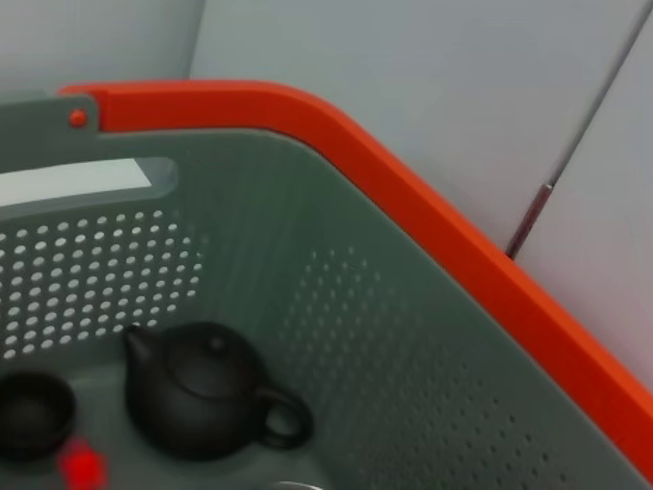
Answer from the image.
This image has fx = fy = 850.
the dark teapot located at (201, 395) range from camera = 17.5 inches
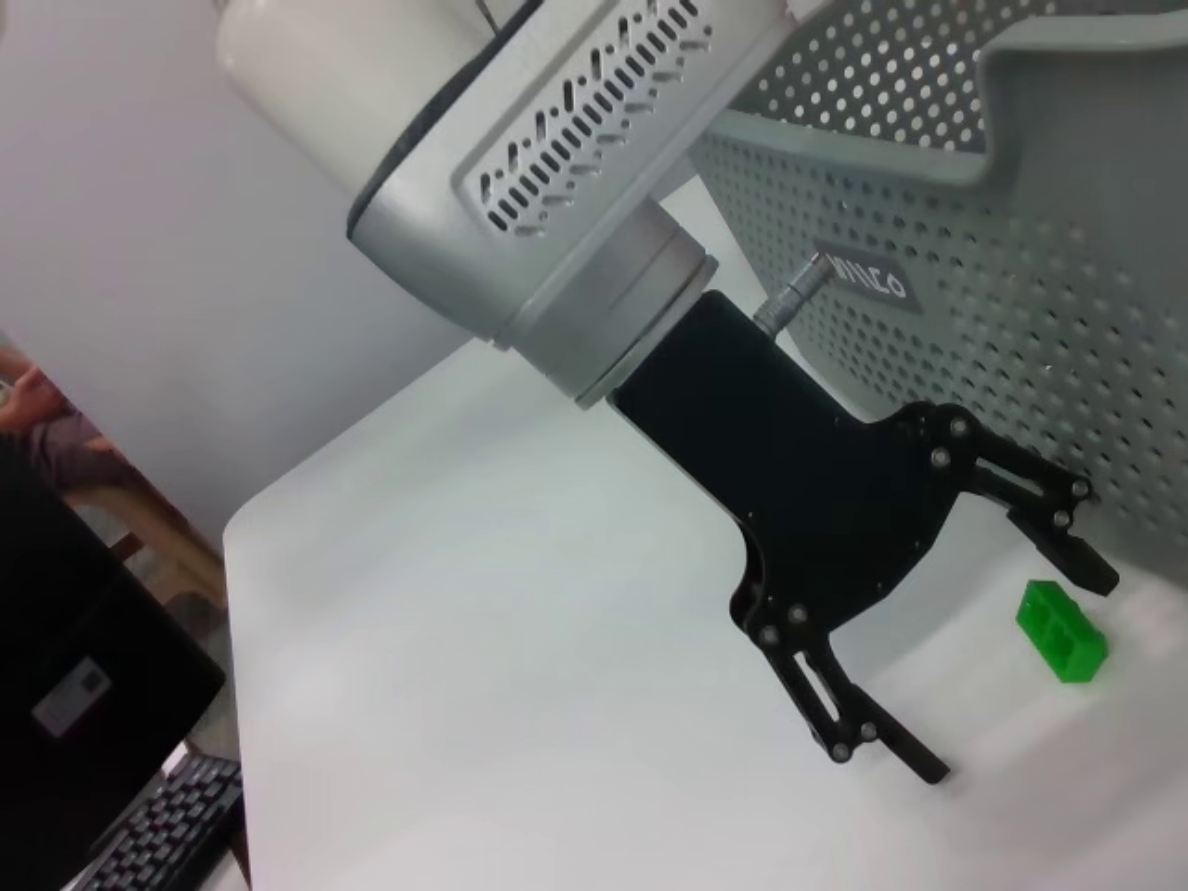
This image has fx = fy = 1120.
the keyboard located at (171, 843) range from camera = 32.5 inches
